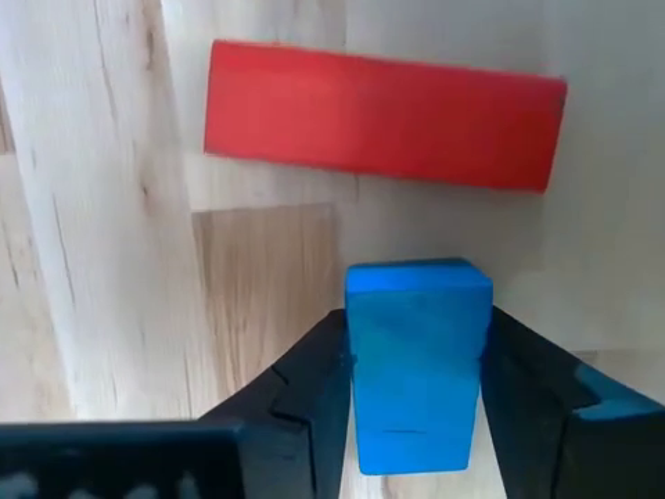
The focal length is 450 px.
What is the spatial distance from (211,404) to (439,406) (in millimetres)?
67

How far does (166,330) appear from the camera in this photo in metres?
0.128

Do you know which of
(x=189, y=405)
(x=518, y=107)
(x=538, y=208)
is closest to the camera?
(x=518, y=107)

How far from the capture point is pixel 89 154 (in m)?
0.122

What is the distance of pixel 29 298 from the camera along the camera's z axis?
13.1cm

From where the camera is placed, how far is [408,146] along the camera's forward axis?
9.4 centimetres

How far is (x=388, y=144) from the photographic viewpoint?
0.094 meters

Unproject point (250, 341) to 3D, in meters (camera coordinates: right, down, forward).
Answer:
(-0.022, 0.025, 0.126)

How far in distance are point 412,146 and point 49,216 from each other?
99mm

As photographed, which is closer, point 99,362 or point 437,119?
point 437,119

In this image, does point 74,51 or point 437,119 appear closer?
point 437,119

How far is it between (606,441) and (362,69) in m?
0.077

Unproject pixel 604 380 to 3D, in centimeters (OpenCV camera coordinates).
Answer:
(4.2, 2.0, 6.5)

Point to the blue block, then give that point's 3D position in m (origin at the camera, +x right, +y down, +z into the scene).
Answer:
[417,363], at (0.019, 0.025, 0.096)

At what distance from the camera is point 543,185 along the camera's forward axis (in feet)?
0.300

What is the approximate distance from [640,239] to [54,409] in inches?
6.69

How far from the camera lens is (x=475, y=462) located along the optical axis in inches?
4.90

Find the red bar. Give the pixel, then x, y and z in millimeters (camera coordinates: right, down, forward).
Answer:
(385, 114), at (11, -28, 93)

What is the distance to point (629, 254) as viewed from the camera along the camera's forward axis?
0.360 ft
